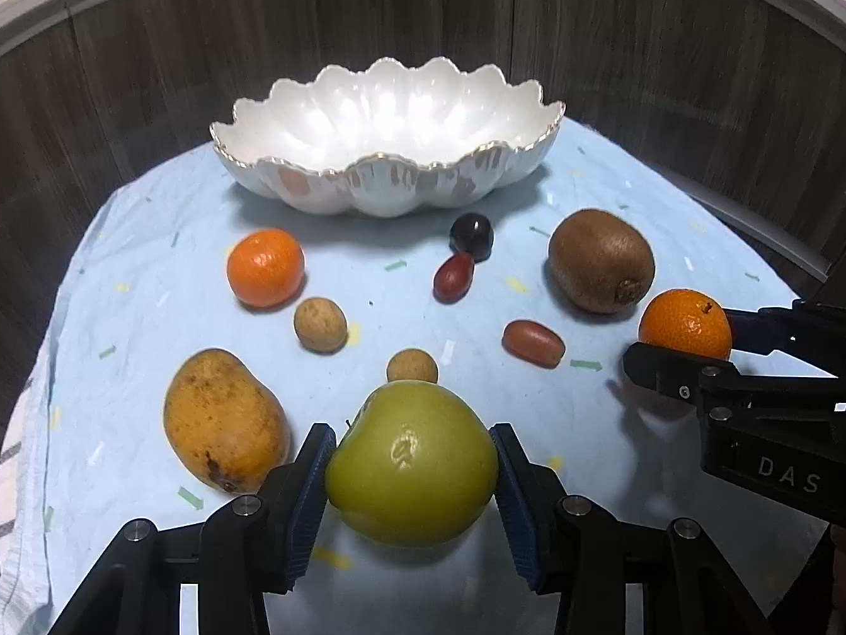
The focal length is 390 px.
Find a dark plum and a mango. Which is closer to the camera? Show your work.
Dark plum: at (470, 234), depth ≈ 22.3 cm
Mango: at (223, 419), depth ≈ 12.6 cm
Comparison: 12.6 < 22.3
Closer: mango
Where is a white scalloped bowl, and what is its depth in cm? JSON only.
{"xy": [390, 189], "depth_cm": 20.6}
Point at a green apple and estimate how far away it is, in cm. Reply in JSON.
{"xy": [412, 463], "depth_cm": 8.9}
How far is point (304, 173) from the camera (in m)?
0.195
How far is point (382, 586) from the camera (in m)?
0.118
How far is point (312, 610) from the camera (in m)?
0.111
